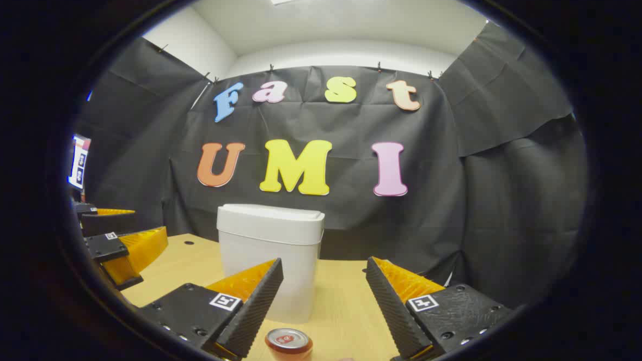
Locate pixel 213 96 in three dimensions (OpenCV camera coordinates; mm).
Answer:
(-861, -759, 1024)

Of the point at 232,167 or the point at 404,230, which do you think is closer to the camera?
the point at 404,230

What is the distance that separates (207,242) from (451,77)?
1880 millimetres

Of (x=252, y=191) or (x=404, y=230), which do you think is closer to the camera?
(x=404, y=230)

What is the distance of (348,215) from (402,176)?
33.6 cm

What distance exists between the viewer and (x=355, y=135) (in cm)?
86.0

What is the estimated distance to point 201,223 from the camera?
0.83 m

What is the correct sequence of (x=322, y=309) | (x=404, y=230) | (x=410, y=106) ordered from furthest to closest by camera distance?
1. (x=410, y=106)
2. (x=404, y=230)
3. (x=322, y=309)

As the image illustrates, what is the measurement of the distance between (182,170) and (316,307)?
1160 millimetres

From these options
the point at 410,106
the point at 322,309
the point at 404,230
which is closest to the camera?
the point at 322,309

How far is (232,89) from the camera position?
102.5 cm

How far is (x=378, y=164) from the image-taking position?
80.6 cm

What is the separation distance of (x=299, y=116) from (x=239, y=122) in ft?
1.29

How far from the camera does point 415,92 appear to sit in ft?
2.75

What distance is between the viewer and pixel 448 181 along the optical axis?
0.72 metres

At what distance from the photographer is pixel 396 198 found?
76.0cm

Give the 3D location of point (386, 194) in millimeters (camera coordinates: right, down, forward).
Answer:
(303, 70, 760)

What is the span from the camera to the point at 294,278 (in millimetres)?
270

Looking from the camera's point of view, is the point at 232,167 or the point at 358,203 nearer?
the point at 358,203

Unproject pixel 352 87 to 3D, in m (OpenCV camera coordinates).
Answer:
(0.190, -0.665, 0.934)

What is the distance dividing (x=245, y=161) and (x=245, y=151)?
0.233ft

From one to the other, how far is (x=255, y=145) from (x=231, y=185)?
0.943ft

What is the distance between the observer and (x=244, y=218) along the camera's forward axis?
0.28 metres
